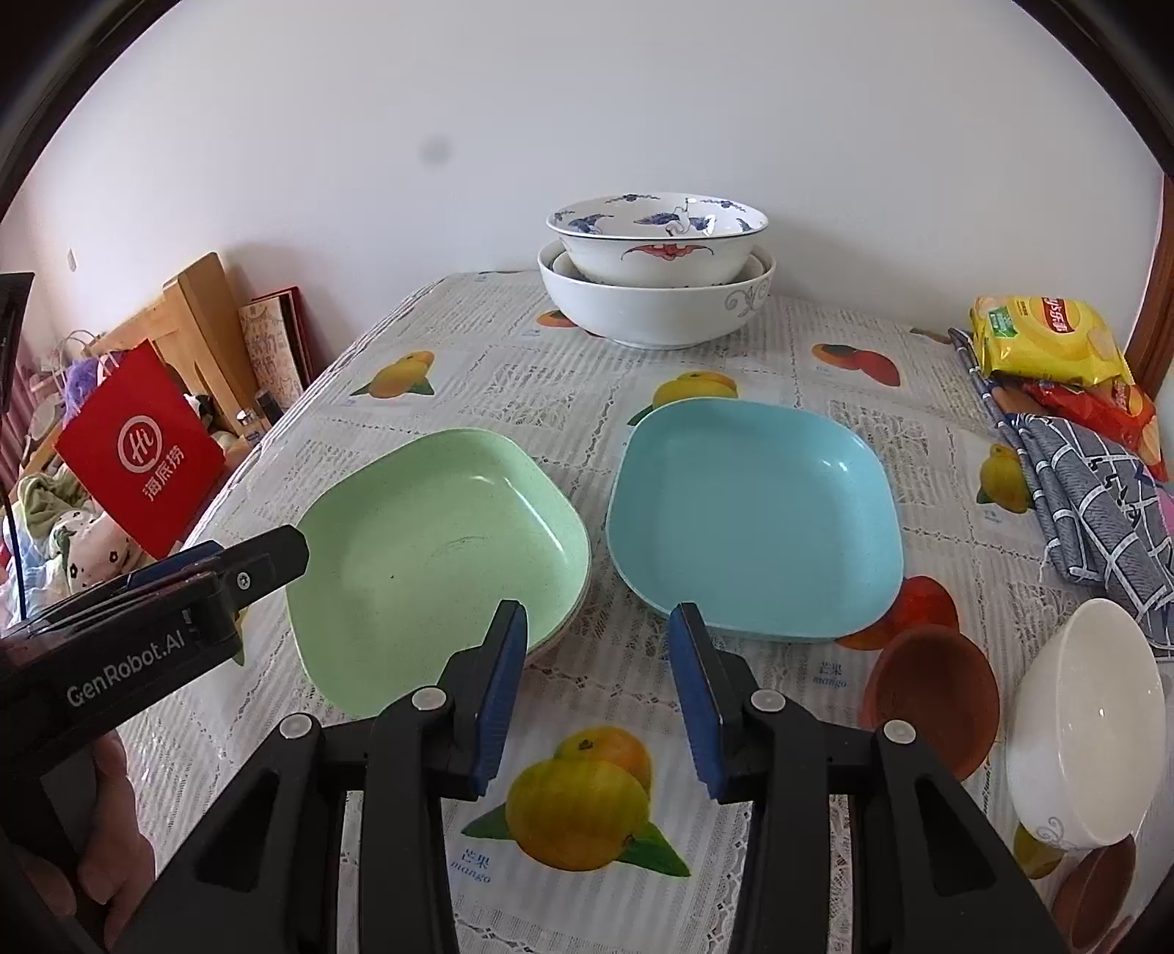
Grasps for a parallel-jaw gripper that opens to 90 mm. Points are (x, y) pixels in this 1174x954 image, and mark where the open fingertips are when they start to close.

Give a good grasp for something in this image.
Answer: [[597, 492], [731, 513]]

